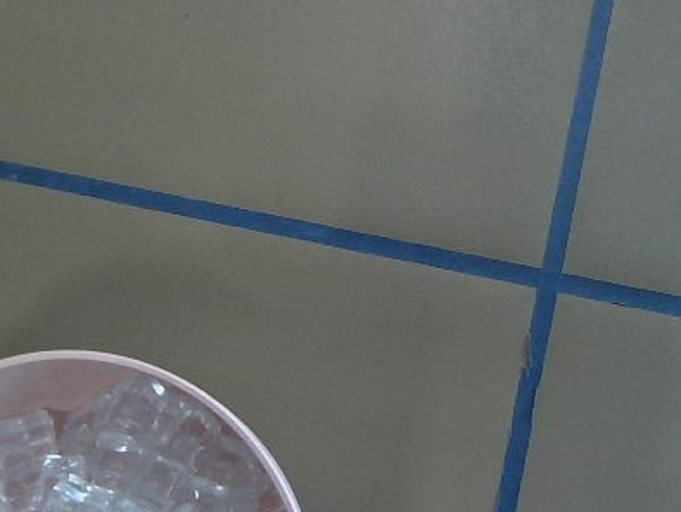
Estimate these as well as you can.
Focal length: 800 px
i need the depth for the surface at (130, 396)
354 mm
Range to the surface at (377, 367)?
405 mm
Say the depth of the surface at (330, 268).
415 mm
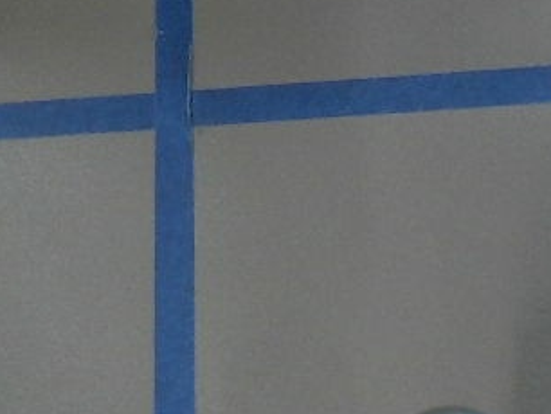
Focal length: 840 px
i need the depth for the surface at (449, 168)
205 mm
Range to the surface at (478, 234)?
199 mm
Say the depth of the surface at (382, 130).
211 mm
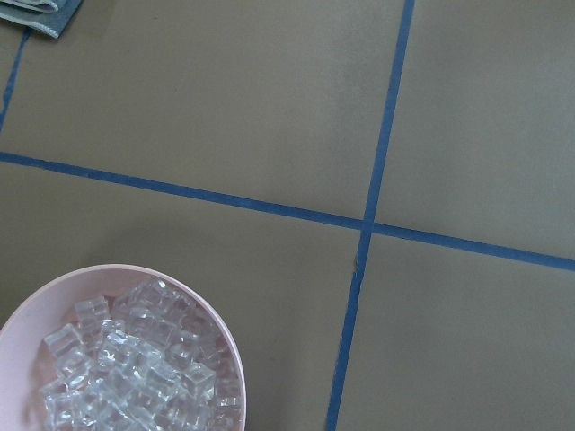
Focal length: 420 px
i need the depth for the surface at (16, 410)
334 mm
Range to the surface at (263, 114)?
425 mm
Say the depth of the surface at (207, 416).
331 mm
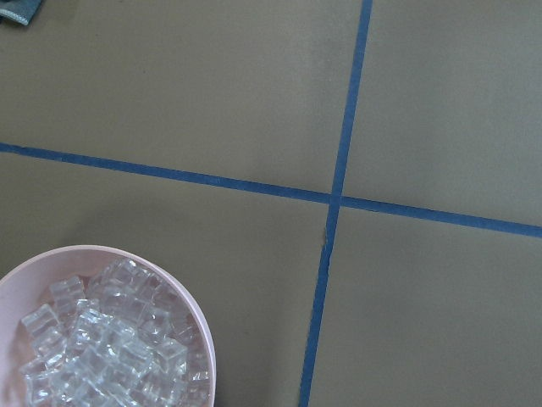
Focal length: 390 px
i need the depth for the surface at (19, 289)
323 mm
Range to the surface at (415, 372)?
359 mm
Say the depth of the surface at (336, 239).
379 mm
